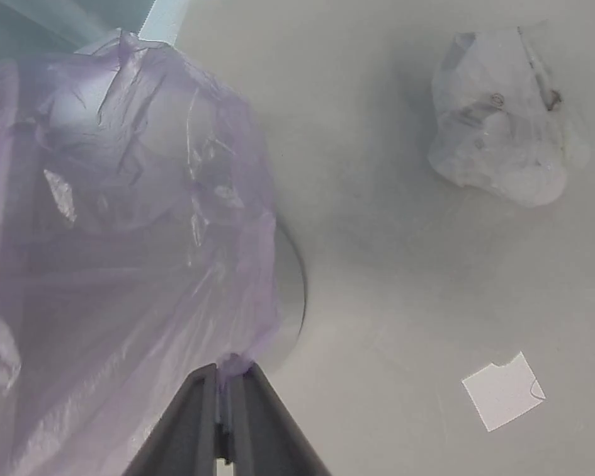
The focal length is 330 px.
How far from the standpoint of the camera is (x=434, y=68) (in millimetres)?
252

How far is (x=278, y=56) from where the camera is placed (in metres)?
0.319

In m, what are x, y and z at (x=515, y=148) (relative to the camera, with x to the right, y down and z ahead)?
(0.137, -0.051, 0.182)

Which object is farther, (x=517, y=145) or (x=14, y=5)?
(x=14, y=5)

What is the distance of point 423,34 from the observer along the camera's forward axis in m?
0.259

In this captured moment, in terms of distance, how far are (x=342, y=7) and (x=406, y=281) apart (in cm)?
27.7

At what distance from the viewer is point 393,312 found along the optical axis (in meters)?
0.237

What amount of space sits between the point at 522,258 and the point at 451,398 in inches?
4.04

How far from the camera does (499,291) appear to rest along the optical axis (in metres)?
0.205

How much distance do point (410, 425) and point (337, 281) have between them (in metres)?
0.119

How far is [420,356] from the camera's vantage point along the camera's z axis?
0.223 meters

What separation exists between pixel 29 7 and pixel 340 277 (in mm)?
600

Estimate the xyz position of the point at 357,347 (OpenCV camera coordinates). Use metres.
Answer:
(0.046, 0.082, 0.245)

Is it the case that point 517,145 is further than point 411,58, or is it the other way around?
point 411,58

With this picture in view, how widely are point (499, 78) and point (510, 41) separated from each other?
0.89 inches

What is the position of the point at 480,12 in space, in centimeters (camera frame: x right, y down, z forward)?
(17.3, -19.0, 23.7)

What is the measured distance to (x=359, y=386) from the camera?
0.781 ft

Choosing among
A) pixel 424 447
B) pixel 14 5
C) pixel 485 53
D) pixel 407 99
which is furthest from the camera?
pixel 14 5

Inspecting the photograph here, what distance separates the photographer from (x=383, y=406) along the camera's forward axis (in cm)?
22.8

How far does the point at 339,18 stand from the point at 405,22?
0.071 m

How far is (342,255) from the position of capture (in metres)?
0.265

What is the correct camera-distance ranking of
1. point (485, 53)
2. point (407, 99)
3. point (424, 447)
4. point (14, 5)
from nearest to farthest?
1. point (485, 53)
2. point (424, 447)
3. point (407, 99)
4. point (14, 5)

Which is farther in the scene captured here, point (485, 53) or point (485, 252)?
point (485, 252)
